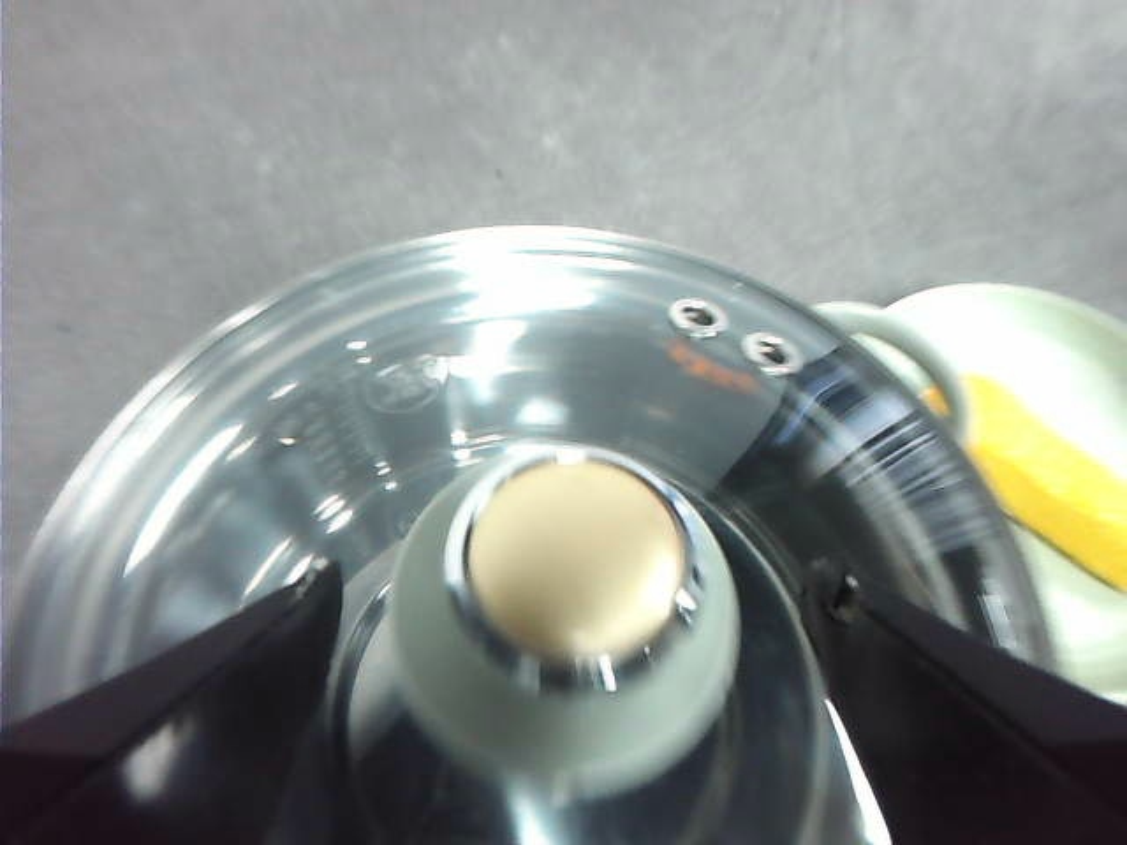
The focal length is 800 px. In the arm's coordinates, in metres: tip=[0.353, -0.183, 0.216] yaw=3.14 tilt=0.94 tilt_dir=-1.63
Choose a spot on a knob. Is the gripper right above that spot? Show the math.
Knob: pixel (573, 599)
Where the gripper would land: (572, 604)
Error right in the image ≈ 0.000 m
Error up in the image ≈ 0.001 m
Image right, in the arm's axes = (cos(yaw), sin(yaw)) = (cos(3.14), sin(3.14)) = (-1.000, 0.002)
Image up, in the arm's axes = (-sin(yaw), cos(yaw)) = (-0.002, -1.000)
Move = error right × image right + error up × image up = 0.000 × (-1.000, 0.002) + 0.001 × (-0.002, -1.000) = (0.000, -0.001) m
New position = tip + move = (0.353, -0.183) + (0.000, -0.001) = (0.353, -0.184) m
Distance to move = √(0.000² + (-0.001)²) = 0.001 m
Lined up (within 0.02 m)? 0.001 < 0.02, so yes
